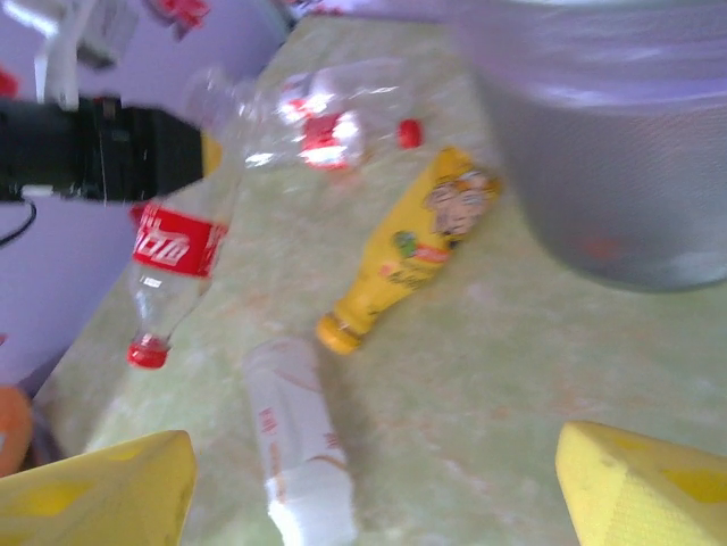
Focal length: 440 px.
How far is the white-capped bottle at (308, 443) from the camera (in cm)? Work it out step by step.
True size ≈ 6.3 cm
Opposite edges: (259, 452), (336, 438)
Size in pixels = sqrt((336 - 259)^2 + (452 - 438)^2) = 78 px
Distance from the camera = focal length * true size / size in pixels = 440 * 6.3 / 78 = 35.5 cm
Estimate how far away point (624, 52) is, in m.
0.14
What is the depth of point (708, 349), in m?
0.31
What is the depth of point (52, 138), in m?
0.25
